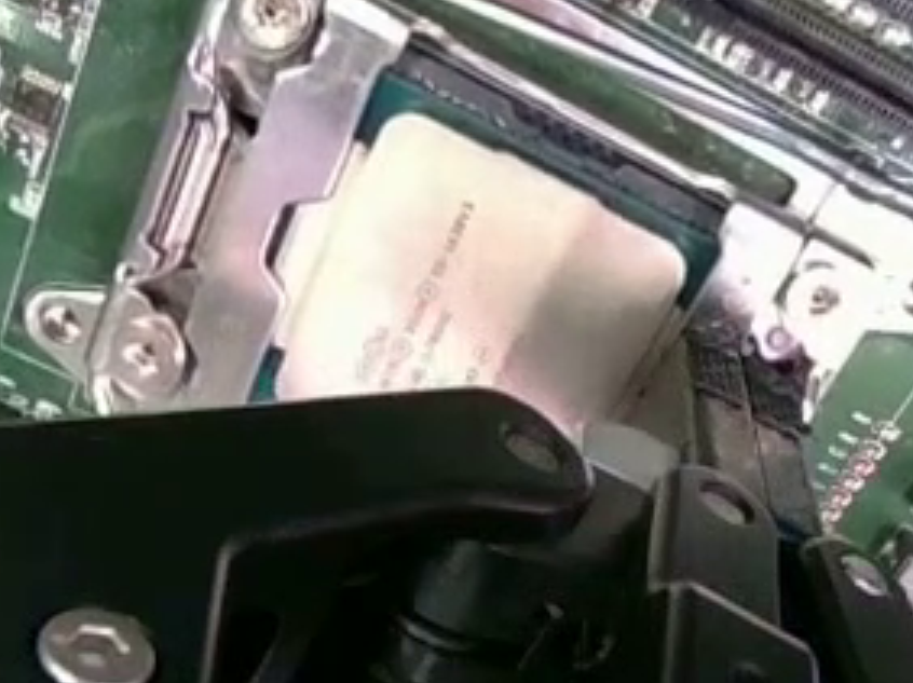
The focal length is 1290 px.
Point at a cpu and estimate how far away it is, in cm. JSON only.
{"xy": [464, 283], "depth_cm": 15.1}
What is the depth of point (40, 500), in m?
0.080
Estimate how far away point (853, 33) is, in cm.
14.0
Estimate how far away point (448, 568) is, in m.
0.103
